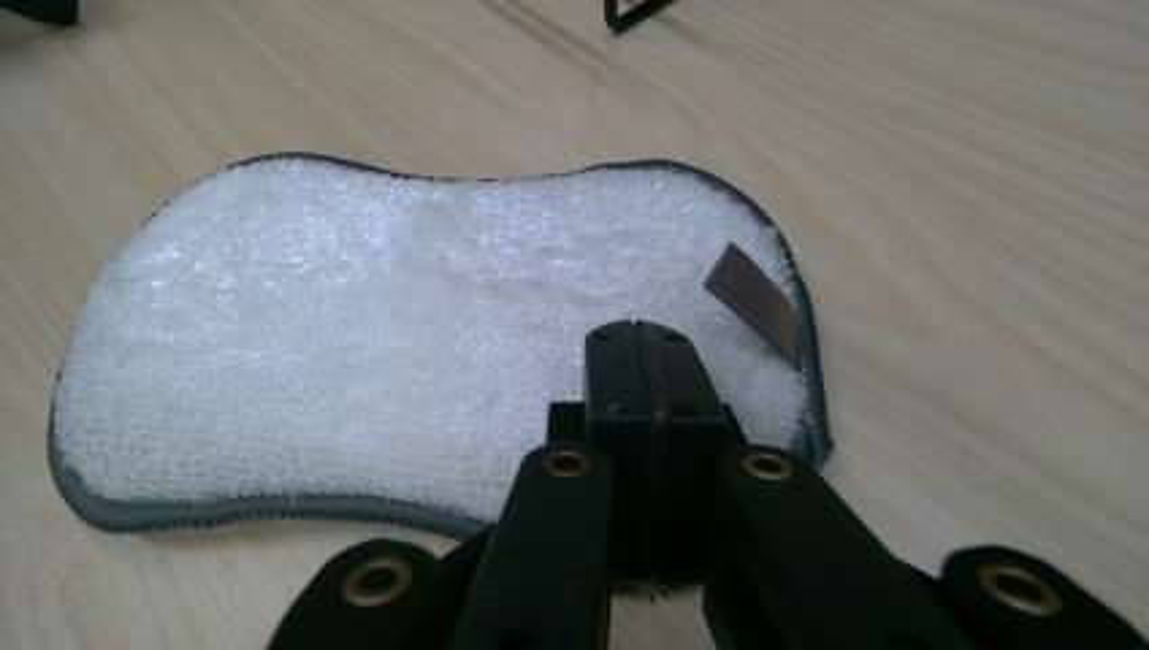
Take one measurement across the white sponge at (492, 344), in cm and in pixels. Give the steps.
Actual size ≈ 17.1 cm
Opposite edges: (72, 341), (815, 347)
Size in pixels = √((815 − 72)² + (347 − 341)²) = 743 px
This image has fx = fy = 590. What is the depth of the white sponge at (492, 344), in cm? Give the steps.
Distance from the camera = focal length × actual size / size in pixels = 590 × 17.1 / 743 = 13.6 cm
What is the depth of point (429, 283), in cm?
13.2
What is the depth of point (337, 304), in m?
0.13
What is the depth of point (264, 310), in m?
0.14
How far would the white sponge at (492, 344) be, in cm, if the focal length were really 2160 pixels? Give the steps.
Distance from the camera = focal length × actual size / size in pixels = 2160 × 17.1 / 743 = 49.7 cm
